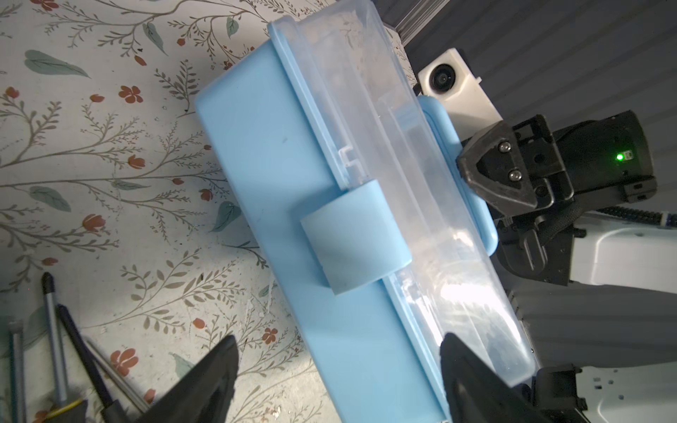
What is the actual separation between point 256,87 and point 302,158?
0.136ft

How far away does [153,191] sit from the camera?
199 mm

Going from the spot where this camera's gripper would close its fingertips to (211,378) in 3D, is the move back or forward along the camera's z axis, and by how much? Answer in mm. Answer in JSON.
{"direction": "back", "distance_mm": 19}

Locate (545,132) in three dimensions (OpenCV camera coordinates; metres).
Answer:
(0.157, -0.057, 0.181)

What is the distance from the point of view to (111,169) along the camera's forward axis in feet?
0.610

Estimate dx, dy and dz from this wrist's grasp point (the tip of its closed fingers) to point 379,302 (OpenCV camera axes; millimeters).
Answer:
(23, -4, 37)

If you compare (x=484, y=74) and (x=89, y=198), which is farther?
(x=484, y=74)

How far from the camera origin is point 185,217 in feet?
0.684

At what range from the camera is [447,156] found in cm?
16.2

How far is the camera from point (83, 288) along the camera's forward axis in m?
0.160

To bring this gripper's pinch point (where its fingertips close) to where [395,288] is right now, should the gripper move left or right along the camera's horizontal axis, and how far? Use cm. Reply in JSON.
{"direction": "right", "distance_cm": 3.1}

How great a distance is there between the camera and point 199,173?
0.739 ft

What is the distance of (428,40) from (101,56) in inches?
28.10

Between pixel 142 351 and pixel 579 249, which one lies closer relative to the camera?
pixel 142 351

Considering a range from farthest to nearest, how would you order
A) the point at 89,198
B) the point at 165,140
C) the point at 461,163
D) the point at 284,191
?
1. the point at 165,140
2. the point at 89,198
3. the point at 461,163
4. the point at 284,191

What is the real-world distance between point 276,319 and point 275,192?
0.154 meters

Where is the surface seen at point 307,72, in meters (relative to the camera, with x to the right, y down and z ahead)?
(-0.015, -0.064, 0.117)

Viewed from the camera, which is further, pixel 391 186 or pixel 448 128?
pixel 448 128

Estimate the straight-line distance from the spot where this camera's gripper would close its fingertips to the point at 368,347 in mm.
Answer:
50

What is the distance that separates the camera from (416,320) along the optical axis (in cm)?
12.9

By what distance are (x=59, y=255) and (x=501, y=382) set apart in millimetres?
250

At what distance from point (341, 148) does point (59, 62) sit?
0.792 ft

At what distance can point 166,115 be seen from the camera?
22.1 centimetres

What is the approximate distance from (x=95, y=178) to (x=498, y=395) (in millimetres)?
264

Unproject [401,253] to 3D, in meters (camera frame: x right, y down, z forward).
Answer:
(0.031, 0.019, 0.119)

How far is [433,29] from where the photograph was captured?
63.8cm

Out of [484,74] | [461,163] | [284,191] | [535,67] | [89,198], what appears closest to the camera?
[284,191]
